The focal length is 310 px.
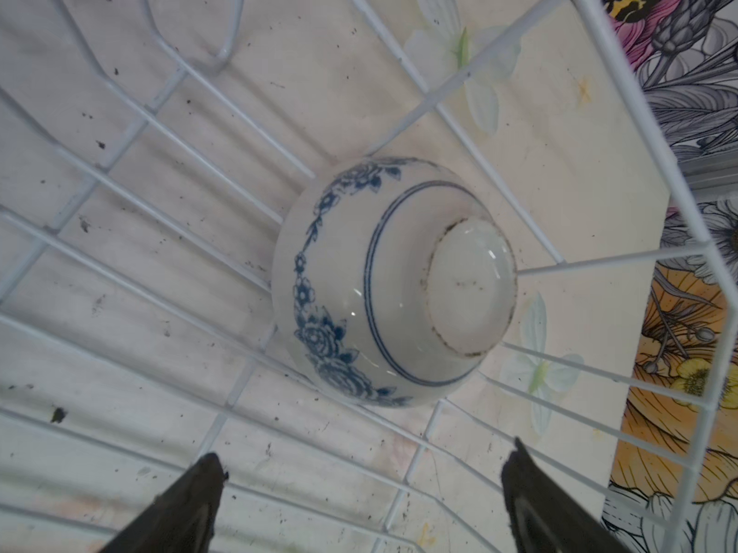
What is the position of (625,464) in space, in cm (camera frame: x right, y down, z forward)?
(32.1, 22.0, 38.3)

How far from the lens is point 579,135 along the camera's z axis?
0.945 feet

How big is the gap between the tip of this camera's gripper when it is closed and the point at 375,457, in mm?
110

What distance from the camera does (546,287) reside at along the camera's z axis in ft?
0.88

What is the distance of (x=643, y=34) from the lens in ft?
1.01

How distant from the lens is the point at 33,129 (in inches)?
4.56

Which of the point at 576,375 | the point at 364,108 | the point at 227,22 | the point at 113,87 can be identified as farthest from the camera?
the point at 576,375

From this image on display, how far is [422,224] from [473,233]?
0.02 metres

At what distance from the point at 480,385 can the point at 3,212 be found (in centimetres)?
26.9

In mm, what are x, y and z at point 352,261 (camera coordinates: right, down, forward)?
(-6, -4, 106)

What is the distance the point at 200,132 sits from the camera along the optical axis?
0.468ft

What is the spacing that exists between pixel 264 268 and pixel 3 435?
11.3 cm

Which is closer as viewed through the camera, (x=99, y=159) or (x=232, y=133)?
(x=99, y=159)

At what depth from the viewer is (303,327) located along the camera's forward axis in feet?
0.38

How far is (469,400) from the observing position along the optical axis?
0.23m

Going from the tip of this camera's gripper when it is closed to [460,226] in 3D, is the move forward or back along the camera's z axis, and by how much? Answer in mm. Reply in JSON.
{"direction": "forward", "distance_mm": 18}

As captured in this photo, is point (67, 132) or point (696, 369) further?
point (696, 369)

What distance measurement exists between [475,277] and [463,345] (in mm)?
23

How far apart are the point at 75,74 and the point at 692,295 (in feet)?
1.93

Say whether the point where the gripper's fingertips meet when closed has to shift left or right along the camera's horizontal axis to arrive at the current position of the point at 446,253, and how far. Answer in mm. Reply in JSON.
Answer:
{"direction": "right", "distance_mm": 29}

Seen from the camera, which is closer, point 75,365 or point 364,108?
point 75,365

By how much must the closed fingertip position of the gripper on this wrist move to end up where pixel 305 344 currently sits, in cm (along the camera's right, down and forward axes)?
(-2.2, -3.0, 2.9)

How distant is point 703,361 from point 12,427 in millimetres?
580

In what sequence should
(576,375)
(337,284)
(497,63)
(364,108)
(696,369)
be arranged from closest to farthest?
(337,284) → (364,108) → (497,63) → (576,375) → (696,369)

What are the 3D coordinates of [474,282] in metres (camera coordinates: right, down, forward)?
(0.038, 0.003, 0.113)

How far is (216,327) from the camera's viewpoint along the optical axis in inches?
5.70

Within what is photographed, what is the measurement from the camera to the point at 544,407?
0.27 m
